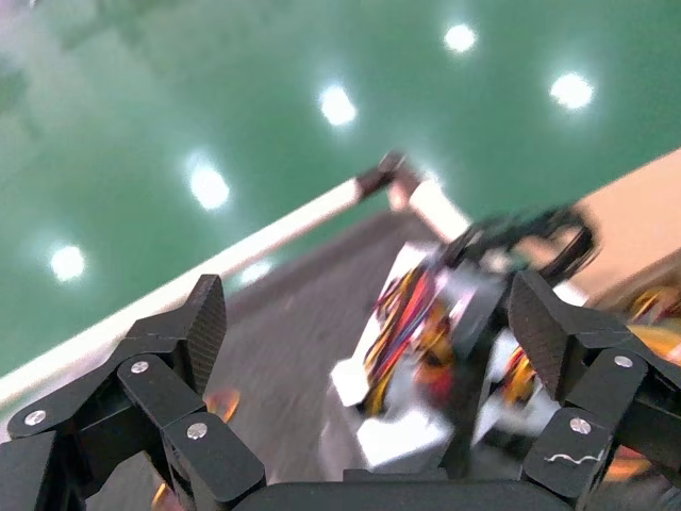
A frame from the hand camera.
> What's the distance between the spot at pixel (402,292) and the spot at pixel (386,275) (cm)? A rough figure will do.
22 centimetres
> What's the distance between the spot at pixel (251,308) and the spot at pixel (509,261) (cm)? A rough figure will do.
33 centimetres
> What's the distance between the spot at pixel (488,47) and the spot at pixel (362,79) (cm)? A rough figure will do.
67 centimetres
> Less than 380 centimetres between the lens and the spot at pixel (362,79)?
Yes
> When you look at this photo, can you tell me which of the two, the spot at pixel (509,261) or the spot at pixel (488,47), is positioned farther away from the camera that took it?
The spot at pixel (488,47)
> Can you tell how much farther the camera is from the spot at pixel (251,308) than from the spot at pixel (402,292) (cm)? A rough figure will do.
24 centimetres
